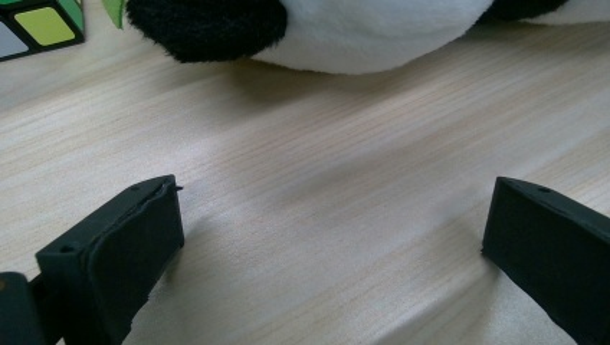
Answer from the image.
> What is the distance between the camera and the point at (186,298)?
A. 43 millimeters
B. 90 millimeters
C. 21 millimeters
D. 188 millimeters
B
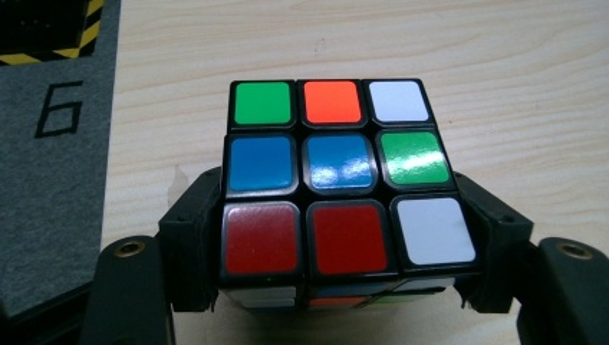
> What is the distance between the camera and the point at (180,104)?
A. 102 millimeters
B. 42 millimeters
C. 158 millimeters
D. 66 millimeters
C
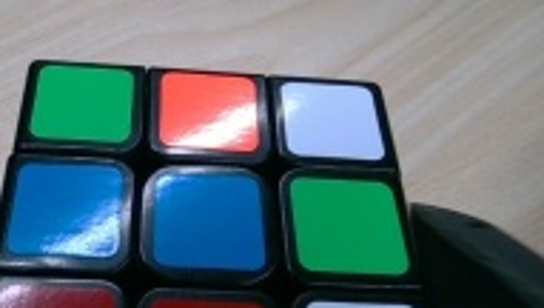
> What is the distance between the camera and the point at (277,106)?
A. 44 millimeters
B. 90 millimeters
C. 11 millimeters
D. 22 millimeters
B
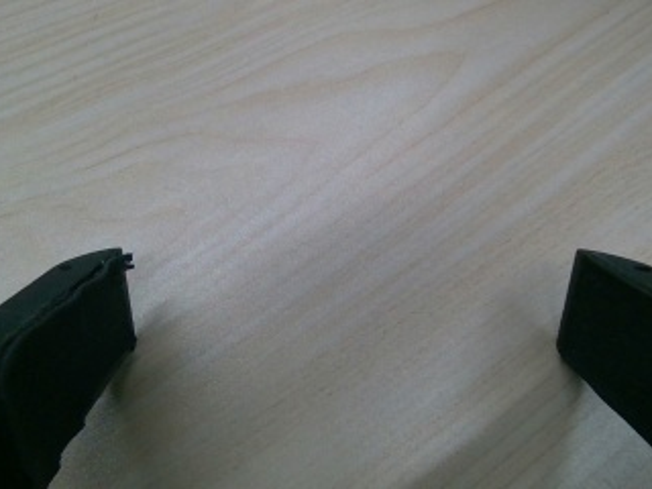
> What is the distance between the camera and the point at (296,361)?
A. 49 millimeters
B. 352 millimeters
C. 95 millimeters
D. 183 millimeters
C
